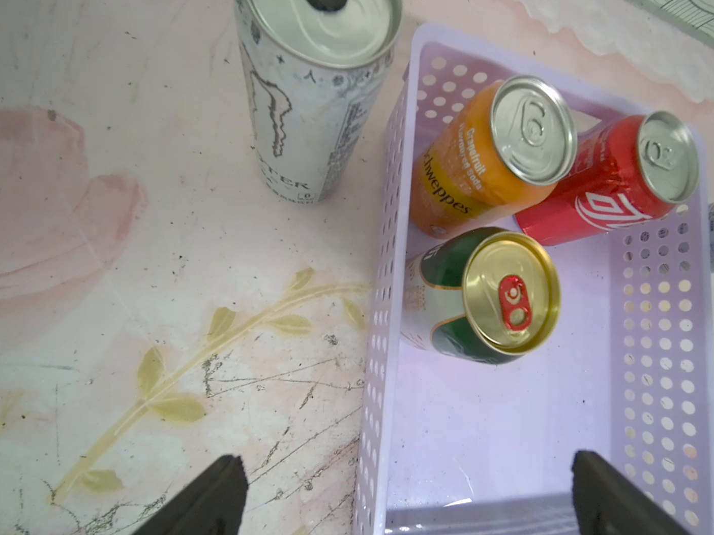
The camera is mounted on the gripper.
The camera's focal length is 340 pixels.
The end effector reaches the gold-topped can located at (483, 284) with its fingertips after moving 3.5 centimeters right, 1.5 centimeters up and 7.8 centimeters forward.
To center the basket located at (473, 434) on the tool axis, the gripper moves 5.2 centimeters right and 13.7 centimeters down.
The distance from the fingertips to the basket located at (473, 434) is 19.5 centimeters.
